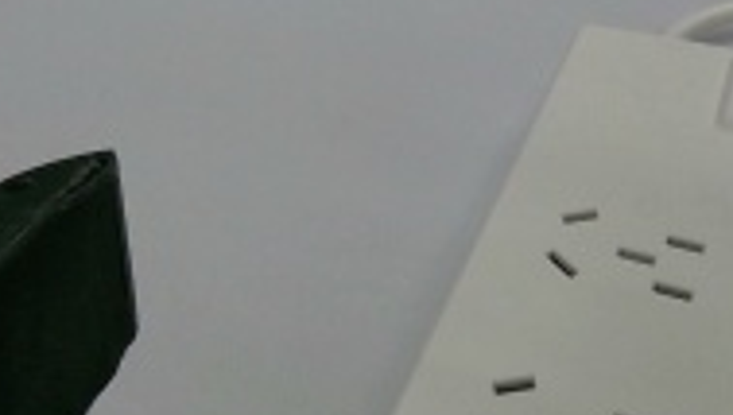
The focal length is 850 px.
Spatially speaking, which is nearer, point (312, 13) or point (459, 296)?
point (459, 296)

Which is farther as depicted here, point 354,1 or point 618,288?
point 354,1

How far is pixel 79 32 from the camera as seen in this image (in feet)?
1.004

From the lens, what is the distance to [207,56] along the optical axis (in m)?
0.285

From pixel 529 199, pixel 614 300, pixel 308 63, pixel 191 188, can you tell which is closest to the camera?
pixel 614 300

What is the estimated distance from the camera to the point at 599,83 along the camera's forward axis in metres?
0.212

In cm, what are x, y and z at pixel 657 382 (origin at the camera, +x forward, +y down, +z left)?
(15.5, 3.2, -5.4)

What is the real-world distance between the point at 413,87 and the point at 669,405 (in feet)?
0.445

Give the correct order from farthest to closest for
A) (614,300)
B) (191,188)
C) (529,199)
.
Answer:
1. (191,188)
2. (529,199)
3. (614,300)

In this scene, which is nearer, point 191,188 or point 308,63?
point 191,188

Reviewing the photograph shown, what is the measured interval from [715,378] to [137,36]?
0.224m

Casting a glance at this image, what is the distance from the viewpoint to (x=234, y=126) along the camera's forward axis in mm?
260

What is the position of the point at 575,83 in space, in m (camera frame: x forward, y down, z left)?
(0.213, -0.032, -0.054)

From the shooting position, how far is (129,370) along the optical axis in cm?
20.7

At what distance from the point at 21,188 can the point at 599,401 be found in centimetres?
11.0

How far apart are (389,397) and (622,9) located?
0.504 feet

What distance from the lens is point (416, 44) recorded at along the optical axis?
27.2cm

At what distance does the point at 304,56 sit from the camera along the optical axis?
27.7cm

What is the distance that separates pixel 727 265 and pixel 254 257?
116mm

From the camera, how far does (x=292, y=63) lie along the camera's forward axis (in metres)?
0.276

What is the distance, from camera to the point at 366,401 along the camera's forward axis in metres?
0.191

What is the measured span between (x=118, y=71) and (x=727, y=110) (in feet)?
0.636

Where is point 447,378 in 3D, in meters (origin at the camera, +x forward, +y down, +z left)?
(0.164, 0.032, -0.016)
